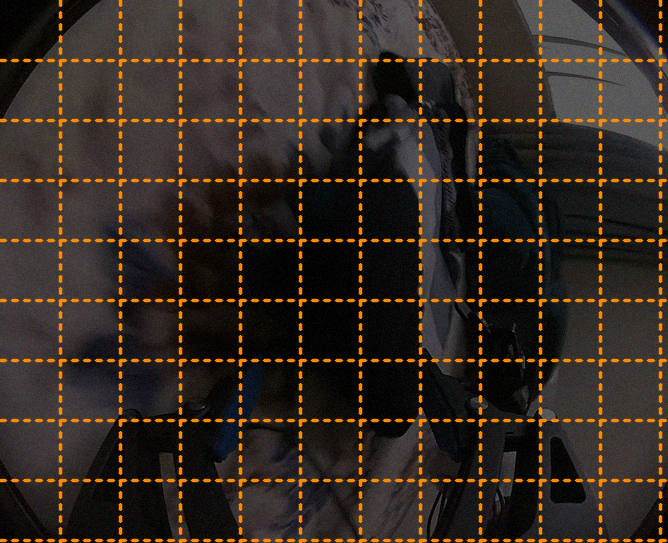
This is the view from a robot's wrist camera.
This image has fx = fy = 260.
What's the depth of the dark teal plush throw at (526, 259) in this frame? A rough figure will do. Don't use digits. Forty-nine centimetres
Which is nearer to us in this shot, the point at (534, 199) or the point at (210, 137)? The point at (210, 137)
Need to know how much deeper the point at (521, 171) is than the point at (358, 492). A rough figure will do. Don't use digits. Thirty-eight centimetres
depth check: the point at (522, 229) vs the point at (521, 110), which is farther The point at (521, 110)
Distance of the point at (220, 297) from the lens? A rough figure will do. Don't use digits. Twelve centimetres
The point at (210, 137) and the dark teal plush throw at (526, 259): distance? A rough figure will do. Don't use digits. Sixty-five centimetres
